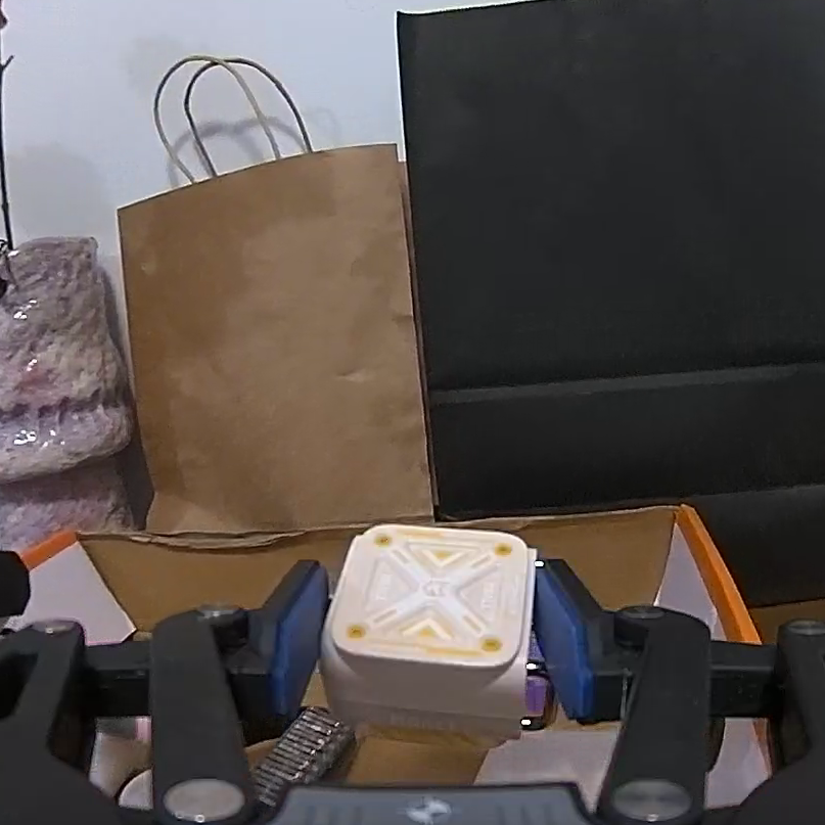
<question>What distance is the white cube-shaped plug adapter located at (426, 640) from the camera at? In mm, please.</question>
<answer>I'd say 119 millimetres.</answer>
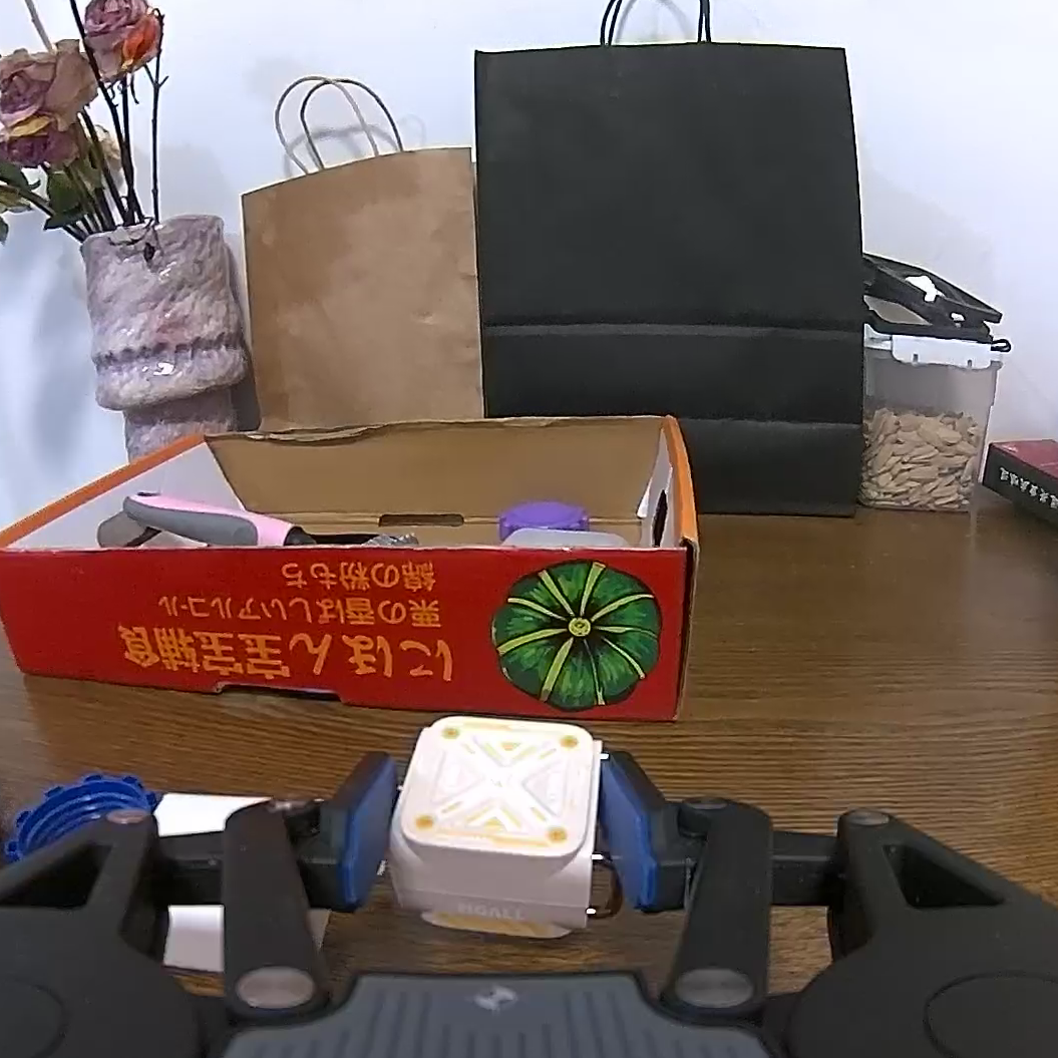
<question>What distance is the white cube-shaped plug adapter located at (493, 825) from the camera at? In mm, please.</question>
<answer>I'd say 119 millimetres.</answer>
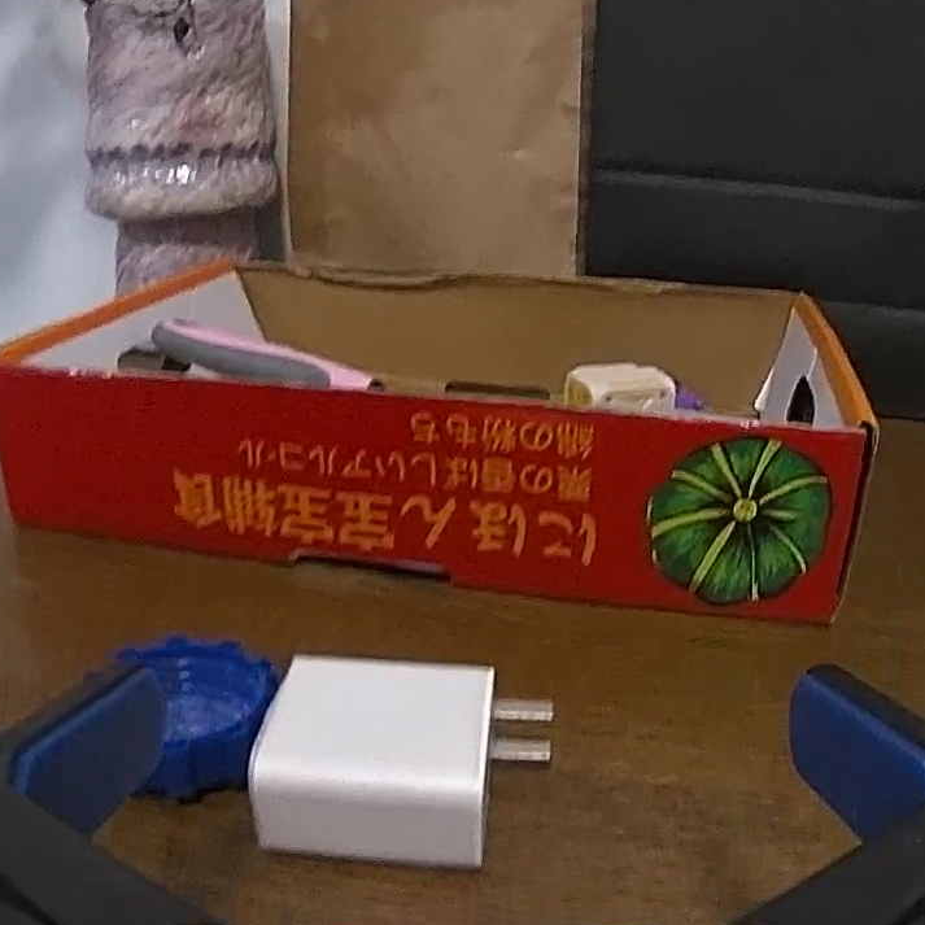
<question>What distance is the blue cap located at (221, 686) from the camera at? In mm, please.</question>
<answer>I'd say 239 millimetres.</answer>
